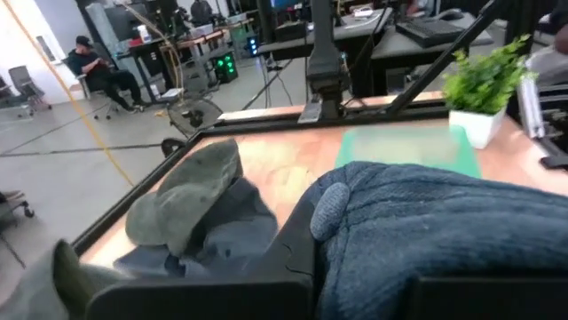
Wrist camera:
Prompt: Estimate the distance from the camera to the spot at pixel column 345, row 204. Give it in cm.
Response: approx. 8.5cm

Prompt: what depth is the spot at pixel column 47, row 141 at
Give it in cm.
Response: approx. 429.8cm

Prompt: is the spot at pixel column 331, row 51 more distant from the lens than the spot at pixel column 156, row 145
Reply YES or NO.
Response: NO

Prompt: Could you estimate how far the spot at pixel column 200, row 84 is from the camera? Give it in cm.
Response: approx. 514.3cm

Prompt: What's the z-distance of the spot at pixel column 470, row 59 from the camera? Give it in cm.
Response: approx. 47.4cm

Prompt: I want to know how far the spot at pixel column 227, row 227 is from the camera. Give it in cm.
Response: approx. 40.4cm

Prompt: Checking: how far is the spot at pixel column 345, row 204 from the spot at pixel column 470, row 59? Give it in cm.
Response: approx. 51.9cm

